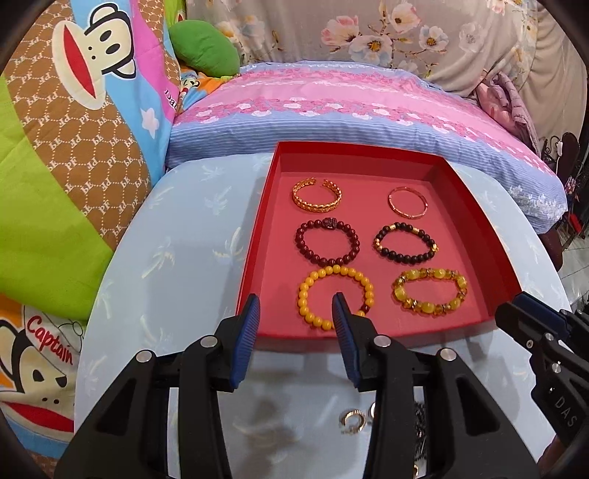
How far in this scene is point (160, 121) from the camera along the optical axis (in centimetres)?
32.8

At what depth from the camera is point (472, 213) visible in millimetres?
207

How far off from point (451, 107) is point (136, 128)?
3.130 ft

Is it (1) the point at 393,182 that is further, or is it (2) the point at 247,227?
(1) the point at 393,182

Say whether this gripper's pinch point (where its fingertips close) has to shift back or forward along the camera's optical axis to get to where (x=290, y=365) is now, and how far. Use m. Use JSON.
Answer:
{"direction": "forward", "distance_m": 0.023}

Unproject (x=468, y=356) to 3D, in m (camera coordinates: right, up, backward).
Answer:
(0.158, -0.106, -0.140)

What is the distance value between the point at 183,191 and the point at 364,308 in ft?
0.93

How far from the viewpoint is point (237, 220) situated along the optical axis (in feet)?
0.83

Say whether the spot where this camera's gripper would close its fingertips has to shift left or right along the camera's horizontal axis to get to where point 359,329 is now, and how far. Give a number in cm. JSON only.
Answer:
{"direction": "right", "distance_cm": 2.7}

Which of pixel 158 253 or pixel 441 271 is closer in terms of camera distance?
pixel 441 271

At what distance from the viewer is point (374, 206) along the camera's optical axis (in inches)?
10.39

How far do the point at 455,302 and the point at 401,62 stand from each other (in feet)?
3.96

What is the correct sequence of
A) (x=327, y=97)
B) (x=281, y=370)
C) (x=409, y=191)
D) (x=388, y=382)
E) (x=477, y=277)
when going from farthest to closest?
(x=327, y=97) → (x=409, y=191) → (x=477, y=277) → (x=281, y=370) → (x=388, y=382)

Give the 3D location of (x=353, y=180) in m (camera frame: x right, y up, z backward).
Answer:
(0.081, 0.080, -0.296)

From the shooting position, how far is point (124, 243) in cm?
23.5

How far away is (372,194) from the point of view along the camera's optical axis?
0.913 ft

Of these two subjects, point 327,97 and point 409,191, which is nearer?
point 409,191

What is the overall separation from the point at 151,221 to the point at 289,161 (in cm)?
20.5

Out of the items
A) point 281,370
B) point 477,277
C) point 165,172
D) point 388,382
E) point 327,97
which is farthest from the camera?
point 327,97

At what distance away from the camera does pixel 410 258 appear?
20.6 centimetres

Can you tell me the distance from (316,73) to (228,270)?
2.707 feet

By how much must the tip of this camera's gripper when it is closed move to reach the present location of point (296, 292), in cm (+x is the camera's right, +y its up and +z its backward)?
(0.2, -1.1, -6.2)

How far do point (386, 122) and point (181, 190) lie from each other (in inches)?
15.25

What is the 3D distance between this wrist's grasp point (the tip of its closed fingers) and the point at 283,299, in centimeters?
6.2

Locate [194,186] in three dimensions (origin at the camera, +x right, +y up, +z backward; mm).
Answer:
(-146, 77, -303)

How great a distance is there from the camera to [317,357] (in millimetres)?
157

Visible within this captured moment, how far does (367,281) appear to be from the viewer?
0.19m
